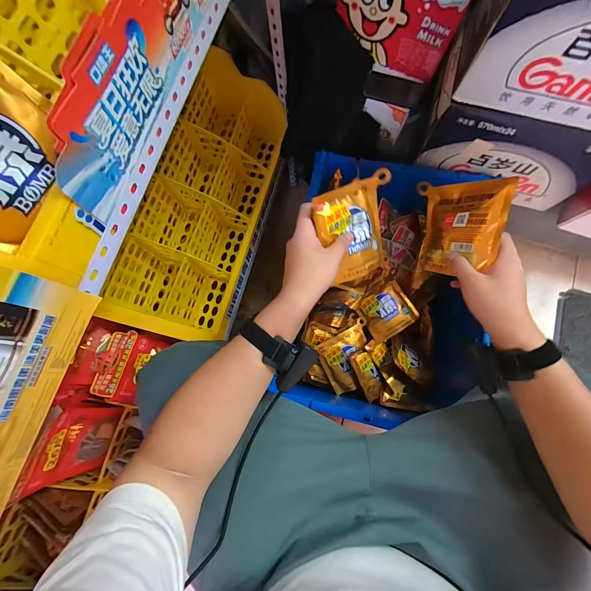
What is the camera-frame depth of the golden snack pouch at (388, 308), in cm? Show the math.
Opposite edges: (366, 327), (410, 300)
Actual size parallel to the image plane ≈ 12.8 cm
Size in the image = sqrt((410 - 366)^2 + (327 - 300)^2) = 52 px
Focal length ≈ 280 px
Depth = focal length * actual size / size in the image = 280 * 12.8 / 52 = 68.9 cm
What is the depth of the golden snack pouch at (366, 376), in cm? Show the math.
Opposite edges: (357, 352), (378, 399)
Actual size parallel to the image plane ≈ 12.4 cm
Size in the image = sqrt((378 - 357)^2 + (399 - 352)^2) = 51 px
Depth = focal length * actual size / size in the image = 280 * 12.4 / 51 = 68.1 cm
